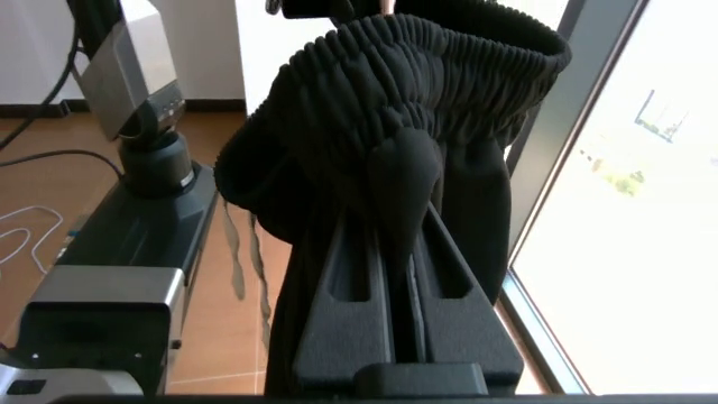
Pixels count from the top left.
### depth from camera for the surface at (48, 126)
2112 mm

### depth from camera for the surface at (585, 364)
1174 mm

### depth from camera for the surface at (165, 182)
483 mm

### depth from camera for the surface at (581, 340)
1227 mm

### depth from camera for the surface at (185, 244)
455 mm

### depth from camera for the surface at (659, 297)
962 mm

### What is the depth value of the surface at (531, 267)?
1443 mm

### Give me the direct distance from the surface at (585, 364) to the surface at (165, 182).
1341 mm

